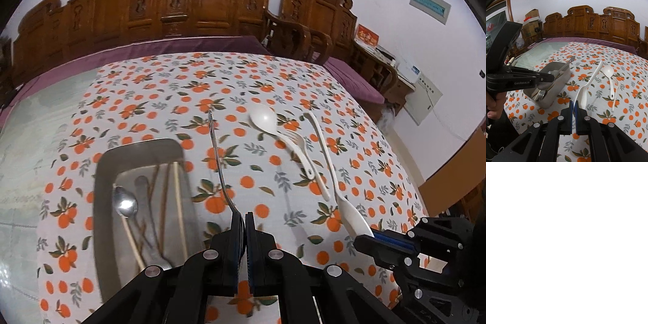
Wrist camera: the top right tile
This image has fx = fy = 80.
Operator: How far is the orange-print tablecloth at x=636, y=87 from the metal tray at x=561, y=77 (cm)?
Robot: Roughly 33.2 cm in a straight line.
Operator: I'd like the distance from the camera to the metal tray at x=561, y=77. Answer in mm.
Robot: It's roughly 287 mm from the lens.
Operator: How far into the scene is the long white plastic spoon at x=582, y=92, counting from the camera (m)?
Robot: Looks like 0.149 m.
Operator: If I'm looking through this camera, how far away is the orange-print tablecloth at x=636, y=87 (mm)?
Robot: It's roughly 236 mm from the lens.
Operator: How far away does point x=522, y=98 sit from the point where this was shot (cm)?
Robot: The camera is 31.4 cm from point x=522, y=98.
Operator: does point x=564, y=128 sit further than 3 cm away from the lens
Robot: yes
